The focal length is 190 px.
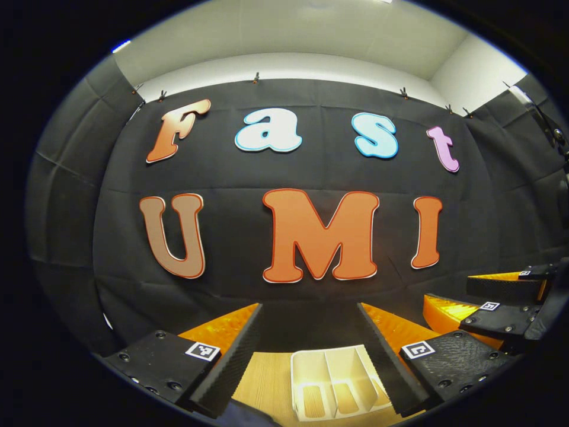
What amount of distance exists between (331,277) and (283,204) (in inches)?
12.23

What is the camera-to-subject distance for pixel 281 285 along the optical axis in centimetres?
57.3

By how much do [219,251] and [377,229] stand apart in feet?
1.756

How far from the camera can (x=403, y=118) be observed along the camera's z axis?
646 millimetres

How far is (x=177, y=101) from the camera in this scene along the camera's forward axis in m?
0.680

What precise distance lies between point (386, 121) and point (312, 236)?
637 mm

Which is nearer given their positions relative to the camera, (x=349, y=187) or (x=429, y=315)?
(x=429, y=315)

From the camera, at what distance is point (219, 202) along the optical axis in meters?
0.602

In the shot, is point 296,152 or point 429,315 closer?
point 429,315

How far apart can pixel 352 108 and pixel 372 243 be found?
62.4cm

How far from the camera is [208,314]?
0.580m

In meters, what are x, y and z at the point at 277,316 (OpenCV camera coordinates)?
(-0.036, 0.403, 0.569)

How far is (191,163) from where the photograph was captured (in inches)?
24.56

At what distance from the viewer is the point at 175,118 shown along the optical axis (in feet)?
2.163

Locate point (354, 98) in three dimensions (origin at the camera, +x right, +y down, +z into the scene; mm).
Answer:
(292, -591, 660)

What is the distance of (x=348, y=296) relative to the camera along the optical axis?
22.33 inches
